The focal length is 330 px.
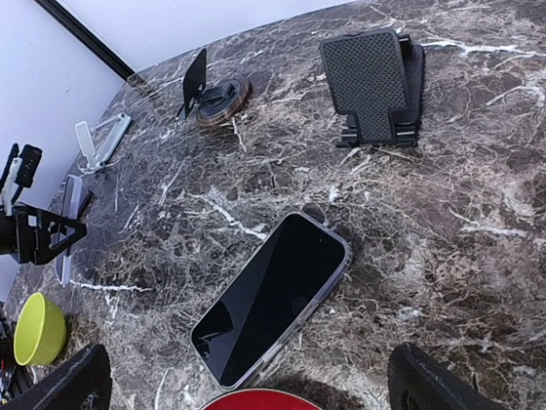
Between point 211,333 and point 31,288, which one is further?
point 31,288

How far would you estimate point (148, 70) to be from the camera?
0.74m

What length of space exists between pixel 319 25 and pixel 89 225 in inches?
19.04

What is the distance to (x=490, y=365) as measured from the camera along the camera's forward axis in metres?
0.16

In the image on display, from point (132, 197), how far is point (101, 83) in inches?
21.31

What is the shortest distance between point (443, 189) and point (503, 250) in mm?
66

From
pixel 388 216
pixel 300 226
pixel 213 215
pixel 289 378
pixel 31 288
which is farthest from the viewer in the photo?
pixel 31 288

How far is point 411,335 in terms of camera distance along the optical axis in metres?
0.19

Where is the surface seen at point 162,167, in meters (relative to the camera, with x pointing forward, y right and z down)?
(0.460, -0.159, -0.054)

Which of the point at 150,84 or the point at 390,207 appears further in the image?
the point at 150,84

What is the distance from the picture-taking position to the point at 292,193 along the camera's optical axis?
30.8 centimetres

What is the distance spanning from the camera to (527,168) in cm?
19.8

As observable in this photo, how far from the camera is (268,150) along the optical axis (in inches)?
13.94

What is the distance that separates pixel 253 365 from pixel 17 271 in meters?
0.76

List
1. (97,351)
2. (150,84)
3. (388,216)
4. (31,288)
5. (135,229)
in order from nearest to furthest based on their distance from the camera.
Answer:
(97,351)
(388,216)
(135,229)
(31,288)
(150,84)

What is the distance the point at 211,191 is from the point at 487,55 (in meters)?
0.33

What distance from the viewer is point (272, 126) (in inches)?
14.63

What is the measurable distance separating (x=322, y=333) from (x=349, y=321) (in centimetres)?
2.2

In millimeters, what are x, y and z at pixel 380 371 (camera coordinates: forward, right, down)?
(193, 71, 108)

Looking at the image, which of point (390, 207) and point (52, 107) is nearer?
point (390, 207)

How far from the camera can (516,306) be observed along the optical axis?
0.17 m

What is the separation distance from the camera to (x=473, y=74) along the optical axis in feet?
0.85

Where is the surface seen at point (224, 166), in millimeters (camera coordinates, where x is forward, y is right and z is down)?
(381, -56, -44)
